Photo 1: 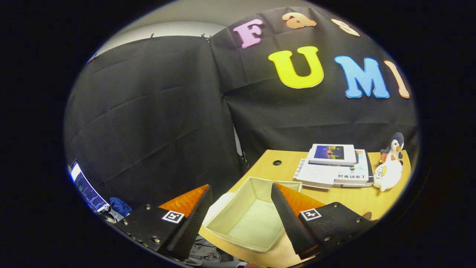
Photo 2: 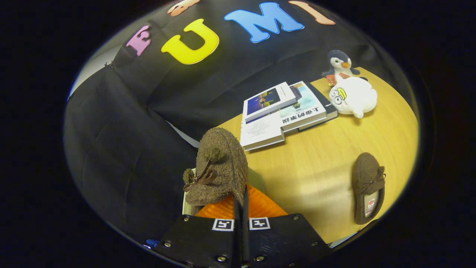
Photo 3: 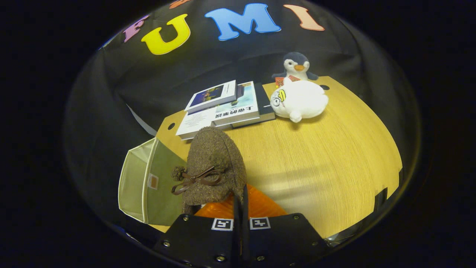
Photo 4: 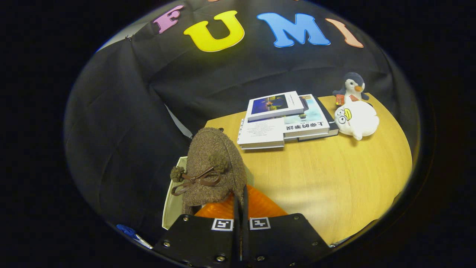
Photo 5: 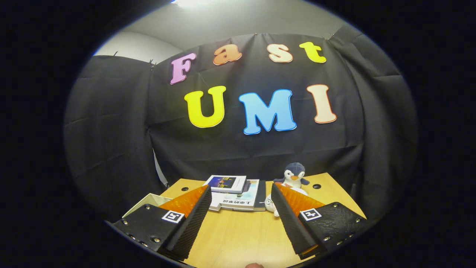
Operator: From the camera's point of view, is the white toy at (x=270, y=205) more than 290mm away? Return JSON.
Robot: {"result": true}
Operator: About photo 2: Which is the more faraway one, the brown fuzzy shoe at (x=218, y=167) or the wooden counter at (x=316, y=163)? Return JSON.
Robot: {"result": "wooden counter"}
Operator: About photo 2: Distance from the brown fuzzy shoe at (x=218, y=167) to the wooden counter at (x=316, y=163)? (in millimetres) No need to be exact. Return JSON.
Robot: {"result_mm": 312}
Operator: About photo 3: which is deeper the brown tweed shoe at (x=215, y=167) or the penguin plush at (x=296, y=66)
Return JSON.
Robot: {"result": "penguin plush"}
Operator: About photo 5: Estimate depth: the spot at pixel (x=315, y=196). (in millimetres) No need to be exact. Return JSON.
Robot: {"result_mm": 493}
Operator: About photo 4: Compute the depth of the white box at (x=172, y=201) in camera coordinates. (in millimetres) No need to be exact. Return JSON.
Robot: {"result_mm": 245}
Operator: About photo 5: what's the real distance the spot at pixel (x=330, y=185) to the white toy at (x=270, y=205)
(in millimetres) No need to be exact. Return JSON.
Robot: {"result_mm": 411}
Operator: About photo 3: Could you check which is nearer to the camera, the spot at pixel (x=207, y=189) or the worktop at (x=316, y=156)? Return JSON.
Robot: {"result": "spot at pixel (x=207, y=189)"}
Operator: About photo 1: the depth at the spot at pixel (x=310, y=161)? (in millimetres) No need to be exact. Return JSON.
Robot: {"result_mm": 499}
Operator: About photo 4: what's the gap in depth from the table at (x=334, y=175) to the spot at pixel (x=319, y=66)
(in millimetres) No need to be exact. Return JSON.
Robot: {"result_mm": 178}
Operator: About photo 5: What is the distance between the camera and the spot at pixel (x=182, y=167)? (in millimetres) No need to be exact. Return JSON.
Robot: {"result_mm": 930}
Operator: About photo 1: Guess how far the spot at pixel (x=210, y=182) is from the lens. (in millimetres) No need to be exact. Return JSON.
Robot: {"result_mm": 925}
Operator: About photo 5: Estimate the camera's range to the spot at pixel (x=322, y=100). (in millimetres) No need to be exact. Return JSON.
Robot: {"result_mm": 652}
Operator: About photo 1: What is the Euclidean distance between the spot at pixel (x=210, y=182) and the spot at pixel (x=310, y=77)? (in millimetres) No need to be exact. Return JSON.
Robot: {"result_mm": 1126}
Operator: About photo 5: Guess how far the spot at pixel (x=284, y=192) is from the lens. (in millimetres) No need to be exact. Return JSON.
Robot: {"result_mm": 117}
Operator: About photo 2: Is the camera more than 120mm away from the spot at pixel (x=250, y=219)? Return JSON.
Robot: {"result": false}
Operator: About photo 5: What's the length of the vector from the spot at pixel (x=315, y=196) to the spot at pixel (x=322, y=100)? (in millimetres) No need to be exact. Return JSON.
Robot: {"result_mm": 676}
